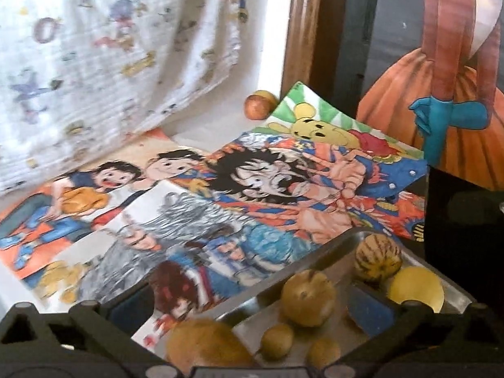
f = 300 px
Q: Imagine wiping the image blank with a sideways stroke beginning at the left border. Does the yellow fruit @ (416, 290) vanish ahead of the centre point?
A: no
Q: In a copy of this image mirrored left-to-right, is the yellow fruit @ (416, 290) to the right or left of the round brown fruit @ (308, 298)?
A: left
